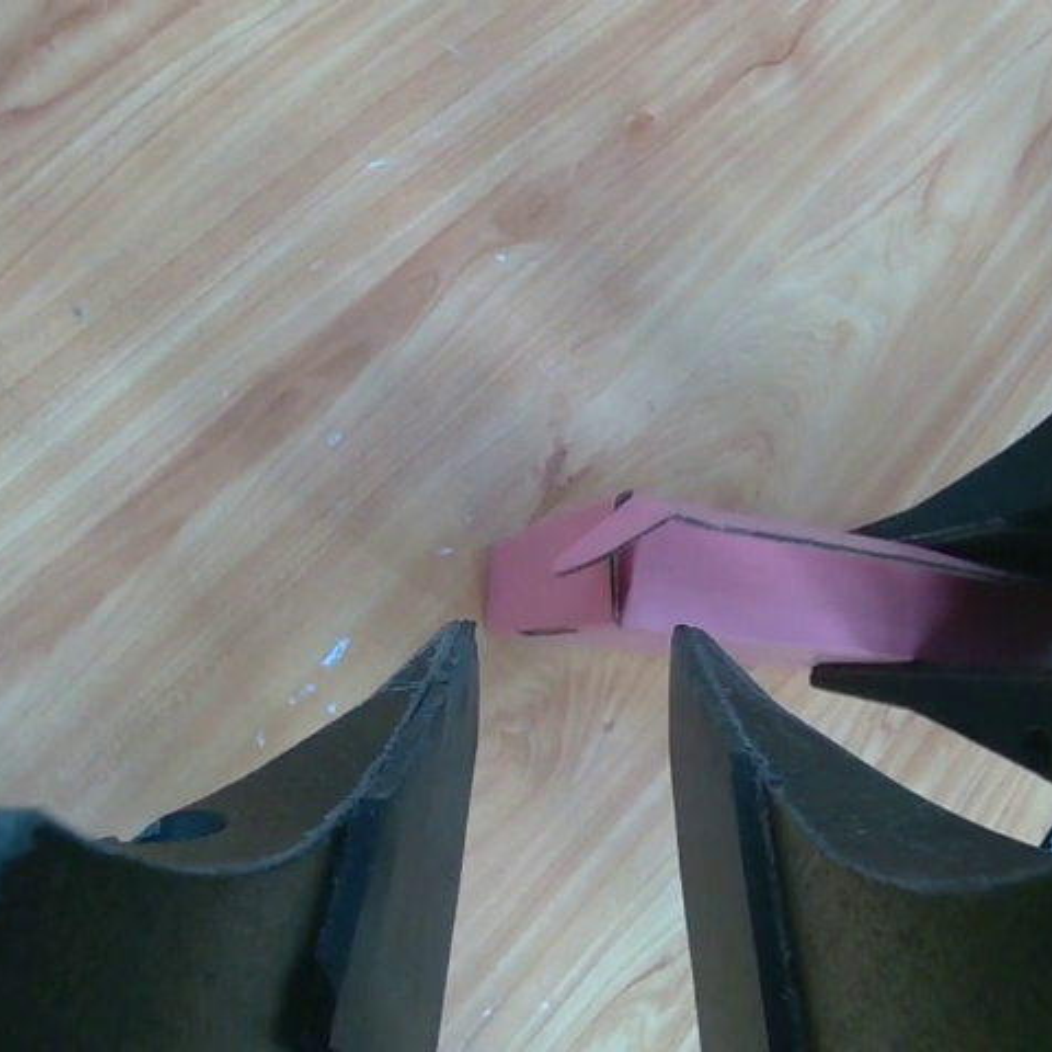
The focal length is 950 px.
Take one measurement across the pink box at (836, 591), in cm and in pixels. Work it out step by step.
Actual size ≈ 2.7 cm
Opposite edges: (828, 661), (843, 533)
Size in the image = √((843 − 828)² + (661 − 533)²) = 129 px
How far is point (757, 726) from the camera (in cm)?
10.2
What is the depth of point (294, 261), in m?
0.24
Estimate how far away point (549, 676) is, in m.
0.26
